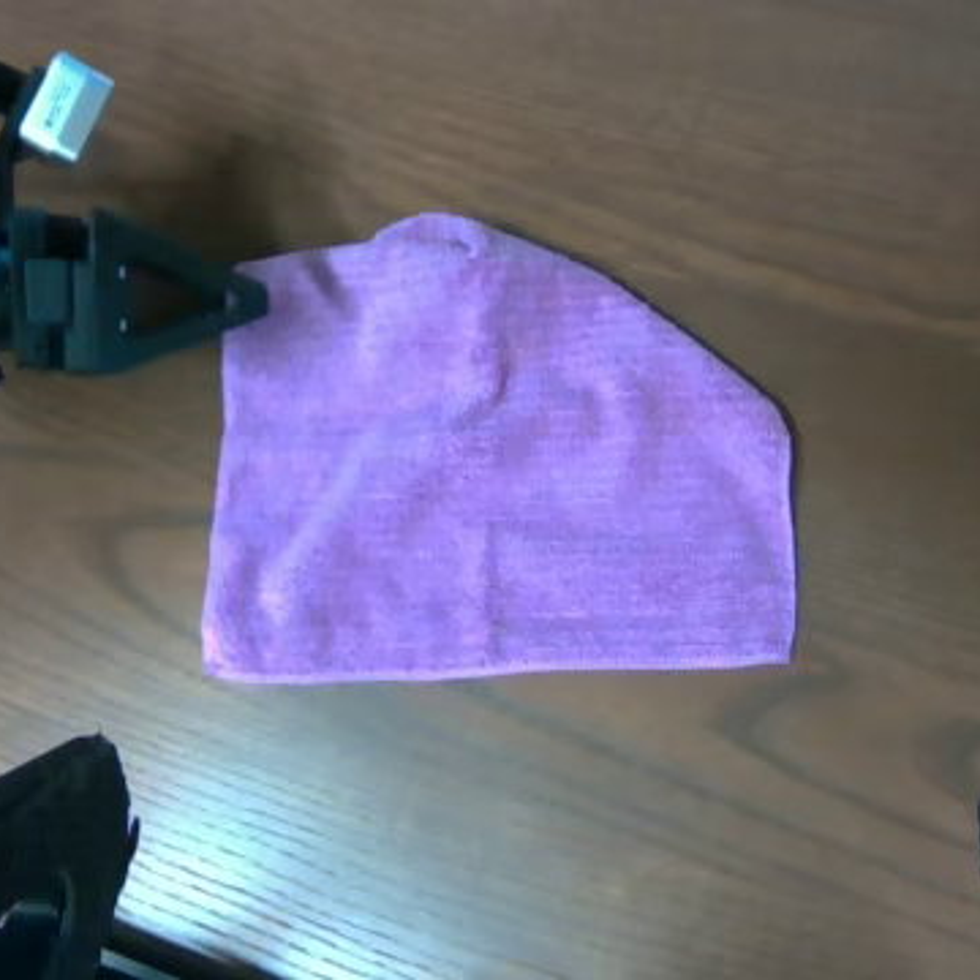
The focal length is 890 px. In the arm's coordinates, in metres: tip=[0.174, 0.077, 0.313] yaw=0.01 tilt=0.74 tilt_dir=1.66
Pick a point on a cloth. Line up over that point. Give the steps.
Cloth: at (504, 475)
Spot straight below the gripper: (598, 780)
Offset right in the image ≈ -0.045 m
Offset up in the image ≈ 0.144 m
Image right, in the arm's axes = (cos(yaw), sin(yaw)) = (cos(0.01), sin(0.01)) = (1.000, 0.010)
Image up, in the arm's axes = (-sin(yaw), cos(yaw)) = (-0.010, 1.000)
Move = offset right * image right + offset up * image up = -0.045 * (1.000, 0.010) + 0.144 * (-0.010, 1.000) = (-0.046, 0.144) m
Target = tip + move = (0.174, 0.077) + (-0.046, 0.144) = (0.128, 0.221) m
Distance to move = sqrt((-0.046)^2 + 0.144^2) = 0.151 m
Lined up before moving (within 0.02 m)? 0.151 >= 0.02, so no
